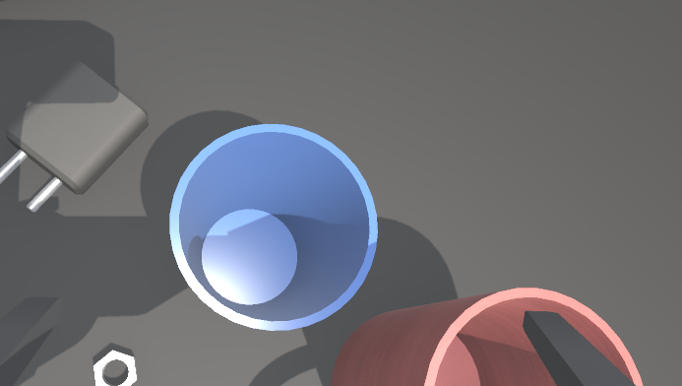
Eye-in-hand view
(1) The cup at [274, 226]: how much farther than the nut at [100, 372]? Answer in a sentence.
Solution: Depth-wise, the cup at [274, 226] exceeds the nut at [100, 372] by 3.8 cm.
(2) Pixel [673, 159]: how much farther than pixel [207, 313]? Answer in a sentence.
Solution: Depth-wise, pixel [673, 159] exceeds pixel [207, 313] by 8.9 cm.
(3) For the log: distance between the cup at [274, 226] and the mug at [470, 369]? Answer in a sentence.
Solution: The cup at [274, 226] and the mug at [470, 369] are 11.6 cm apart.
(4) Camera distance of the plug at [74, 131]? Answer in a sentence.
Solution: The range from the camera to the plug at [74, 131] is 25.9 cm.
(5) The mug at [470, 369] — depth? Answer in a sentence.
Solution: By my estimate, the mug at [470, 369] is 29.6 cm from the camera.
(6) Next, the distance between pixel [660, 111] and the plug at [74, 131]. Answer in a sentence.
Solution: In the real scene, pixel [660, 111] and the plug at [74, 131] are separated by 32.2 cm, point to point.
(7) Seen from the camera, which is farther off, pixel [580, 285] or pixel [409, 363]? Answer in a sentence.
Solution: For pixel [580, 285] versus pixel [409, 363], the deeper object is pixel [580, 285].
